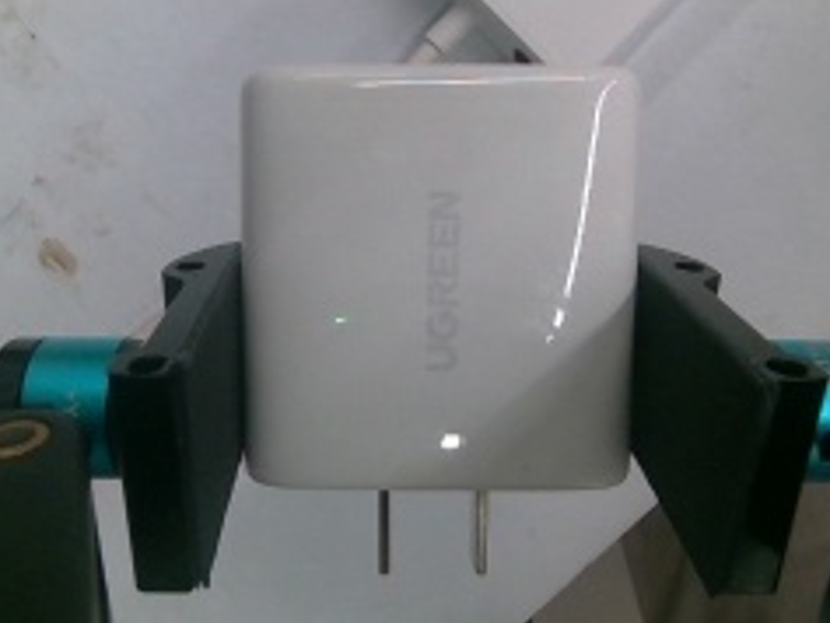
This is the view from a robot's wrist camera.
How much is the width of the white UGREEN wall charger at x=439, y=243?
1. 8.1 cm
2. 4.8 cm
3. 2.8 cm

2. 4.8 cm

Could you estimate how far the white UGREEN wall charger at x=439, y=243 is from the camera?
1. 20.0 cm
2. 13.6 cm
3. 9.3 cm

3. 9.3 cm

